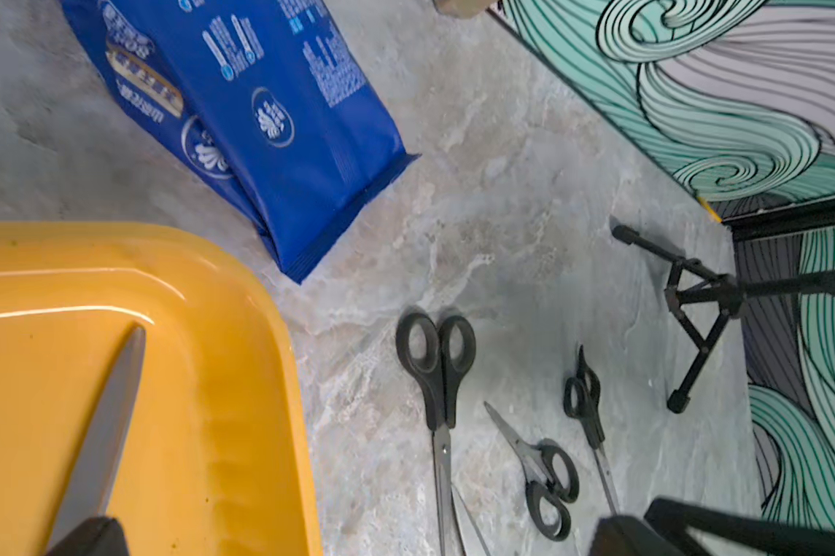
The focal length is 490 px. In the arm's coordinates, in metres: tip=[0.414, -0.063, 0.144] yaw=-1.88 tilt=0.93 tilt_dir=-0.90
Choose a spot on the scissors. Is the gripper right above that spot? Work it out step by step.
Scissors: pixel (438, 372)
Spot straight below the gripper: (160, 470)
Offset right in the image: about 0.161 m
Offset up in the image: about 0.042 m
Image right, in the arm's axes = (cos(yaw), sin(yaw)) = (cos(-1.88), sin(-1.88)) = (-0.304, -0.953)
Image up, in the arm's axes = (-sin(yaw), cos(yaw)) = (0.953, -0.304)
Move = offset right * image right + offset up * image up = 0.161 * (-0.304, -0.953) + 0.042 * (0.953, -0.304) = (-0.009, -0.166) m
Target = tip + move = (0.414, -0.063) + (-0.009, -0.166) = (0.405, -0.229) m
Distance to move = sqrt((-0.009)^2 + (-0.166)^2) = 0.166 m
Lined up (within 0.02 m)? 0.166 >= 0.02, so no
